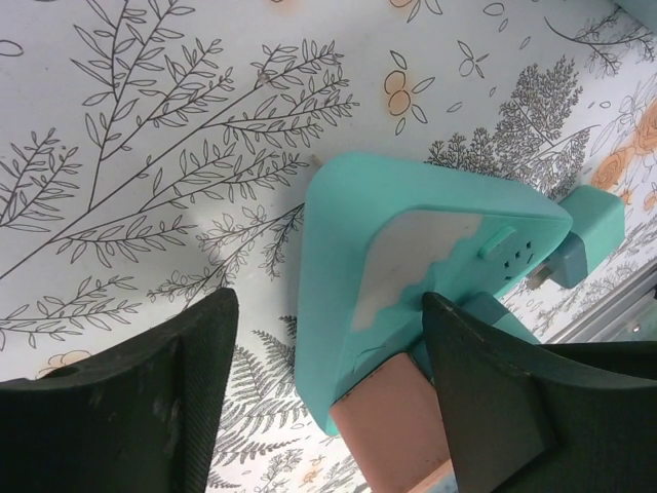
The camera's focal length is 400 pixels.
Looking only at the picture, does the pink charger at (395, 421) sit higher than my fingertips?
No.

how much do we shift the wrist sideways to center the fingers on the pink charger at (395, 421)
2.6 centimetres to the right to line up with the pink charger at (395, 421).

